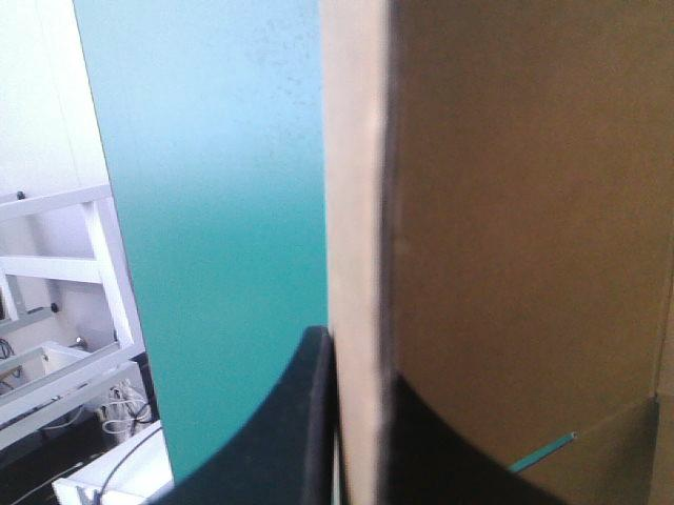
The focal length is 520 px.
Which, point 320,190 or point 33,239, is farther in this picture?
point 33,239

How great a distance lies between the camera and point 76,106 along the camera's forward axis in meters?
1.924

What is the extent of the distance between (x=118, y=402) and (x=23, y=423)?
41.4 cm

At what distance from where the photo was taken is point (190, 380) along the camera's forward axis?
50.8cm

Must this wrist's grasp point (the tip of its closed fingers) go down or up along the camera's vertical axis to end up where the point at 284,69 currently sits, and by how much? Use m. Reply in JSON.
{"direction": "up", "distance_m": 0.138}

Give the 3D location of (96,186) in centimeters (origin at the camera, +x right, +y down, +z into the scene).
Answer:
(-77.8, -13.2, 172.6)

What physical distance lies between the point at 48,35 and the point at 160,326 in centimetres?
183.3

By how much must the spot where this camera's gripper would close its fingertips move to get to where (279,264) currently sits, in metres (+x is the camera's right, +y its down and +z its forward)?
(-0.042, -0.002, 0.279)

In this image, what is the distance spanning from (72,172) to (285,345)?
1924mm

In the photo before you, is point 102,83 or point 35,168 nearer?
point 102,83

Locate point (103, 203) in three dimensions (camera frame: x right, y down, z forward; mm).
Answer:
(-763, -77, 1747)

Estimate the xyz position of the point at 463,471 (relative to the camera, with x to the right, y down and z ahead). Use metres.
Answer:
(0.016, 0.030, 0.064)

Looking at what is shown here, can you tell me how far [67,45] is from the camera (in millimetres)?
1861

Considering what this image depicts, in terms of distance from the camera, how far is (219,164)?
1.359 ft

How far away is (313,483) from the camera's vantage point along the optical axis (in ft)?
0.204

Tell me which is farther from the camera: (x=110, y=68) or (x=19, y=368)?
(x=19, y=368)

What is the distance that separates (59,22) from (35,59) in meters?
0.247

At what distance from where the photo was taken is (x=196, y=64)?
0.404 m

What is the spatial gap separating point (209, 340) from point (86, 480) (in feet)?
3.760

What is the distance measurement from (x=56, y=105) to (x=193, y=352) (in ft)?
6.103

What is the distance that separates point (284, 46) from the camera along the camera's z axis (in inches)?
13.80

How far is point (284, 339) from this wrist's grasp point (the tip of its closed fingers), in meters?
0.302

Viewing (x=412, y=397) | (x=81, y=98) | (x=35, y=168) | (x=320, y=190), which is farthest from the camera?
(x=35, y=168)

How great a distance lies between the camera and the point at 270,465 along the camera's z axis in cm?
6.7

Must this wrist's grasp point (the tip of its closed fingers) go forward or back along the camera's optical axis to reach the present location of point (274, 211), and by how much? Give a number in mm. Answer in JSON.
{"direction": "forward", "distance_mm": 270}

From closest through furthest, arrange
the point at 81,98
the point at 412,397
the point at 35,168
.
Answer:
1. the point at 412,397
2. the point at 81,98
3. the point at 35,168

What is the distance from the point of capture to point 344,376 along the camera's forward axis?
100mm
